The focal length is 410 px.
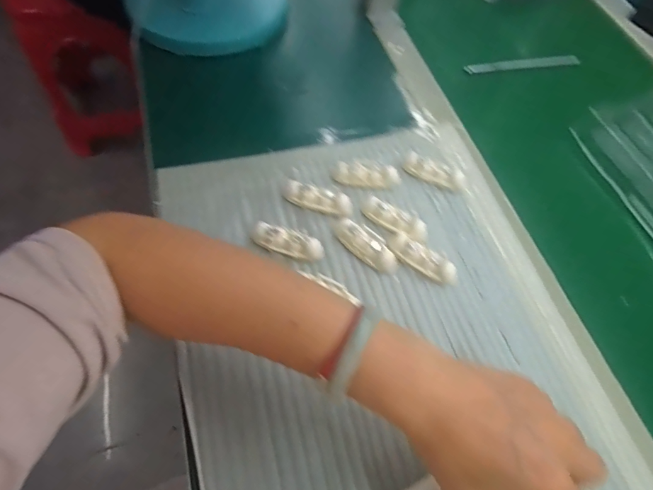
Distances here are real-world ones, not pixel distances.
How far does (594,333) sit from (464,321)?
0.351m

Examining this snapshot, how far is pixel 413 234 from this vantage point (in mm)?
375

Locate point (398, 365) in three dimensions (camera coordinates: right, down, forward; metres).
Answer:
(0.038, 0.064, 0.217)

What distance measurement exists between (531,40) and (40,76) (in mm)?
1312

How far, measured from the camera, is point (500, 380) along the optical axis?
0.753 ft

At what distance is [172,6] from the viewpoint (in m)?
0.492

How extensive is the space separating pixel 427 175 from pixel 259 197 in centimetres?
17.1

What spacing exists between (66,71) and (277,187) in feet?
3.982

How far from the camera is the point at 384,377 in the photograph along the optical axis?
0.214m

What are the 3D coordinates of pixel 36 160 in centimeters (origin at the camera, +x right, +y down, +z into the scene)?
(-114.1, -33.3, 160.6)

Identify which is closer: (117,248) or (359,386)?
(359,386)

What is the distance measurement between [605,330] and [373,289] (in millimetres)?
419

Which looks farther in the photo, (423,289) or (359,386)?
(423,289)

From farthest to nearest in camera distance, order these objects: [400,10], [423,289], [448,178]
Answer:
1. [400,10]
2. [448,178]
3. [423,289]

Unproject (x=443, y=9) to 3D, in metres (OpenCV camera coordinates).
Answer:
(0.200, -0.402, 0.698)

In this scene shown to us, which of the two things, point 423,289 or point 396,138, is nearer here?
point 423,289

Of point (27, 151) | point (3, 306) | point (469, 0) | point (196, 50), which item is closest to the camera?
point (3, 306)

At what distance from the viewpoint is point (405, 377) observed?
0.214 meters

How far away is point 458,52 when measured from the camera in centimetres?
69.4

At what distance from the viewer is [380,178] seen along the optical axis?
1.328ft

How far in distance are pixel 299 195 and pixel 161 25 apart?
30.4 cm

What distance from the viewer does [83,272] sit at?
21.2cm

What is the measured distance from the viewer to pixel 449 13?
689mm
